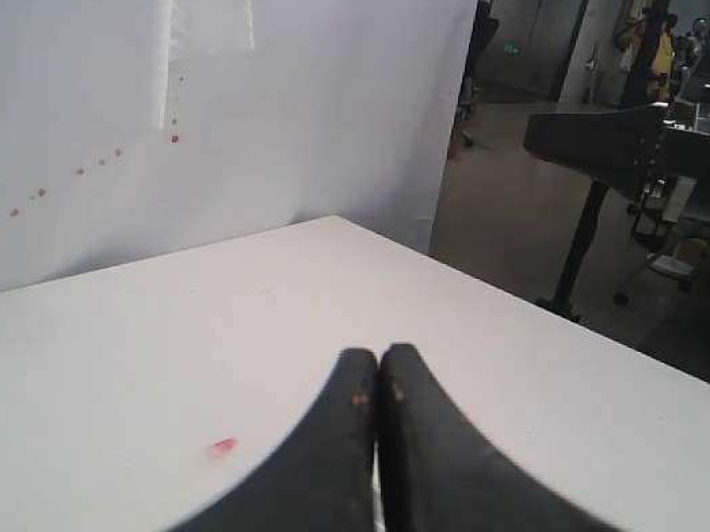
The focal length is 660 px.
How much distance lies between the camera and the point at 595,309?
8.477 feet

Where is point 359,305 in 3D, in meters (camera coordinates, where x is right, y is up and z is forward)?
(0.005, -0.044, 0.757)

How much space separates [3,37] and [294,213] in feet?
1.52

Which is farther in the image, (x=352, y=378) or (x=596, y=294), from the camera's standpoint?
(x=596, y=294)

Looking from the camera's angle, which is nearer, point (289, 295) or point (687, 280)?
point (289, 295)

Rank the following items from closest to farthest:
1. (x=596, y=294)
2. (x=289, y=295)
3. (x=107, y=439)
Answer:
(x=107, y=439) → (x=289, y=295) → (x=596, y=294)

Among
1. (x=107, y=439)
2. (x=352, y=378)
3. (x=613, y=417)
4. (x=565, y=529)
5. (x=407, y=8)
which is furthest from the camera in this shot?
(x=407, y=8)

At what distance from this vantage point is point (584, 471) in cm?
54.0

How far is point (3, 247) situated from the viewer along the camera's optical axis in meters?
0.65

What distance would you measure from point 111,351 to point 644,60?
3.529ft

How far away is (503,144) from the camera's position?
4800 millimetres

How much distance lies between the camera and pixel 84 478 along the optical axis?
1.490 feet

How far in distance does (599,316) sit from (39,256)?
2.24 metres

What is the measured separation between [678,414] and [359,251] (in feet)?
1.44

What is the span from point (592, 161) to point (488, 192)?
370.5 centimetres

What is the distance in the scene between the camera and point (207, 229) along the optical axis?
2.767ft

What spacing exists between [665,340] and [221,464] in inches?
90.79

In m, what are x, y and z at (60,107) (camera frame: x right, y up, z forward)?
(-0.271, 0.146, 0.623)

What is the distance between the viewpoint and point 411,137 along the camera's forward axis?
1.09m

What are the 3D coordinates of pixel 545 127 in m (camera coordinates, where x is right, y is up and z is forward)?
(0.108, 0.078, 0.374)

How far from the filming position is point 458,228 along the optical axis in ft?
10.74

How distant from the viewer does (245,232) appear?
0.90 metres

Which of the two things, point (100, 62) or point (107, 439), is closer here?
point (107, 439)
